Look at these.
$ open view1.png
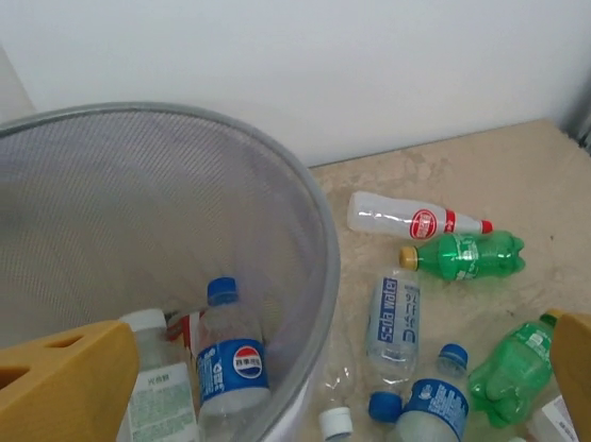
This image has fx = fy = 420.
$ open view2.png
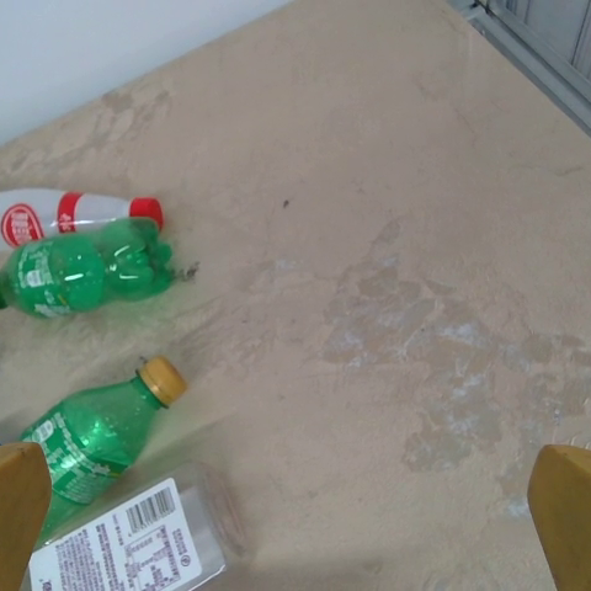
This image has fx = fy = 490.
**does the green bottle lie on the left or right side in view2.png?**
left

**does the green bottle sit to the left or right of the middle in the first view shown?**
right

